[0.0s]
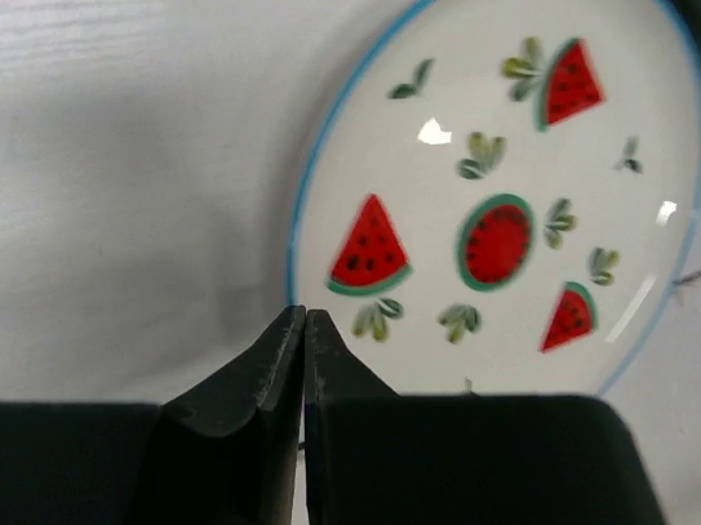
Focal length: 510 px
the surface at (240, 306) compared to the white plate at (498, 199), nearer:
surface at (240, 306)
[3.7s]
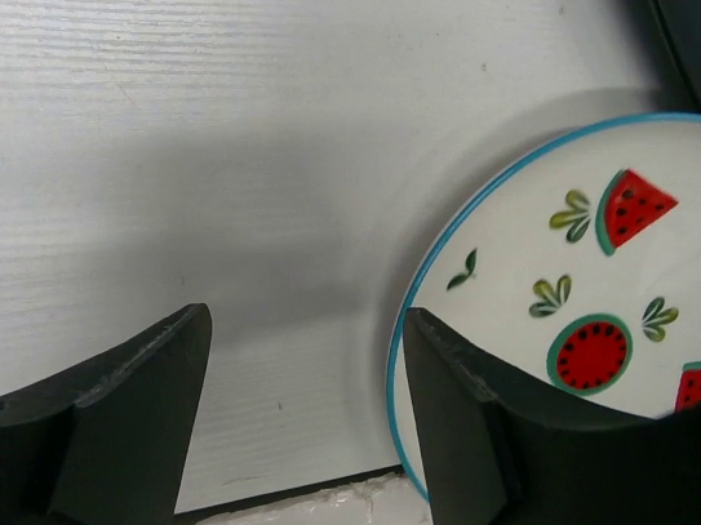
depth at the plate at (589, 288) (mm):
234
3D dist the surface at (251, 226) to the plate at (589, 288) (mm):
156
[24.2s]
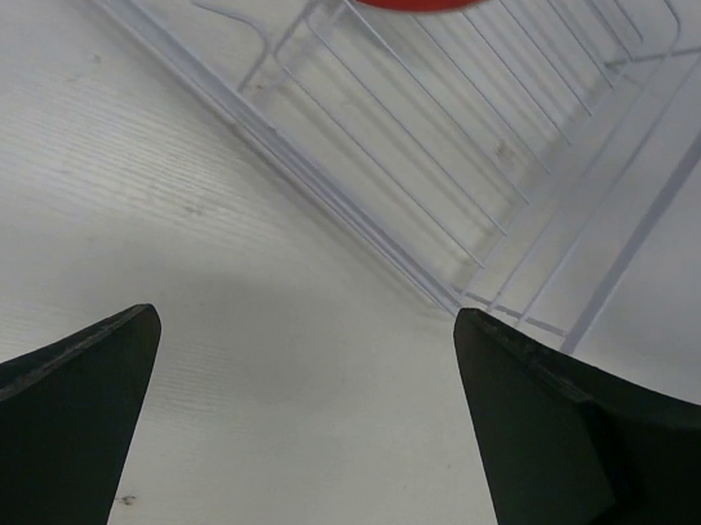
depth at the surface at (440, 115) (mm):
370
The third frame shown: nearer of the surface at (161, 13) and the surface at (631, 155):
surface at (161, 13)
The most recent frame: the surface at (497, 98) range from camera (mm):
387
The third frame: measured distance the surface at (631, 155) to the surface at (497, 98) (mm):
145
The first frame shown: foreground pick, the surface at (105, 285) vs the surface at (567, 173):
surface at (105, 285)
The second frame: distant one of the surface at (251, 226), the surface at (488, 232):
surface at (488, 232)
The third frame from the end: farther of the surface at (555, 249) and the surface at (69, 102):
surface at (555, 249)
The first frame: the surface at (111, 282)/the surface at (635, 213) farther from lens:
surface at (635, 213)
